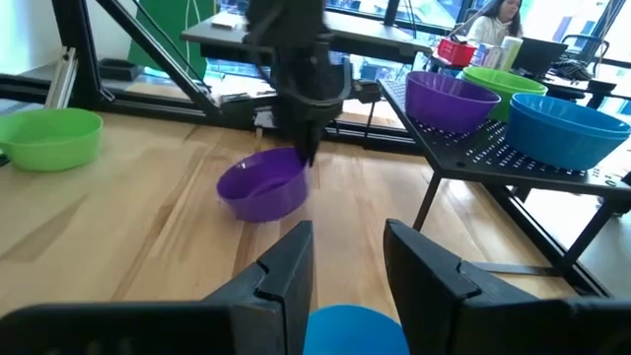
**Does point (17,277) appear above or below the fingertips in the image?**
Below.

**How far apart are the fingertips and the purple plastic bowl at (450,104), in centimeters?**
31 cm.

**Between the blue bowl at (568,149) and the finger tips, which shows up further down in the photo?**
The finger tips.

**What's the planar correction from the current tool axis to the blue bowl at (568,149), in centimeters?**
Right 25 cm; down 3 cm.

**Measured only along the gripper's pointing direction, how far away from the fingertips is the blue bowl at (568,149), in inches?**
9 in.

